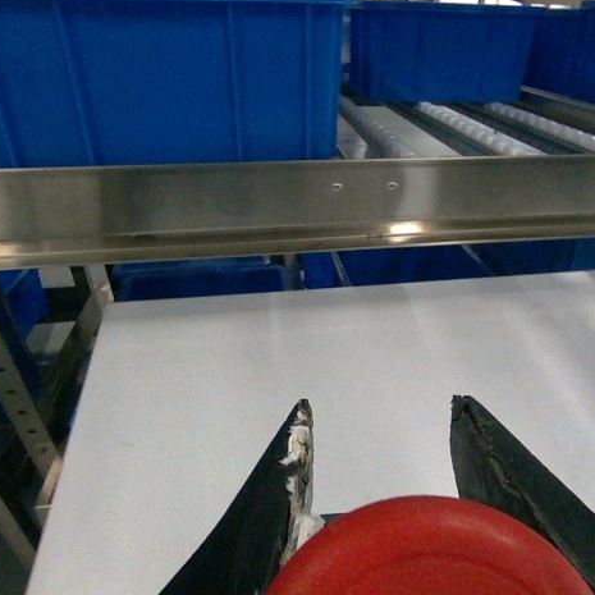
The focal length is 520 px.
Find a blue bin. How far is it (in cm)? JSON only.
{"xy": [419, 51], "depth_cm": 92.9}
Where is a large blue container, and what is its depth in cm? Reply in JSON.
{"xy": [82, 73], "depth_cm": 42.6}
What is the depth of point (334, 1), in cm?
42.8
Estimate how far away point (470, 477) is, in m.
0.093
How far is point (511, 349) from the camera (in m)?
0.560
